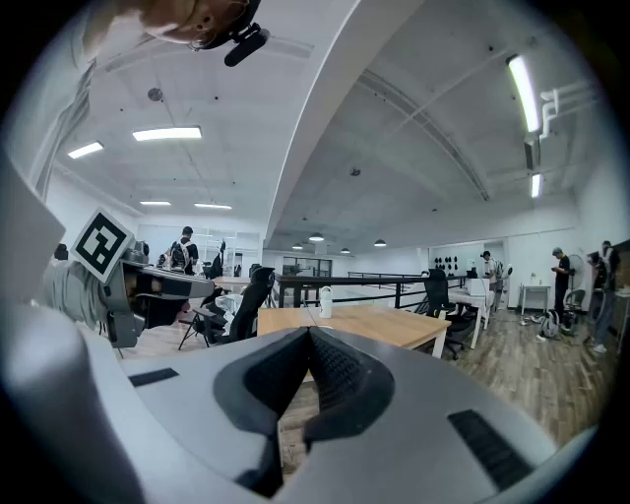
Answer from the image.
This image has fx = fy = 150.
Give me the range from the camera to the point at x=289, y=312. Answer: 3.5 ft or so.
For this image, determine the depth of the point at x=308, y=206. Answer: Around 16.3 ft.
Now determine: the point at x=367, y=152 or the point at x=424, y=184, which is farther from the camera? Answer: The point at x=424, y=184, by depth.
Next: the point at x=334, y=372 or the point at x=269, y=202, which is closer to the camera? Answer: the point at x=334, y=372
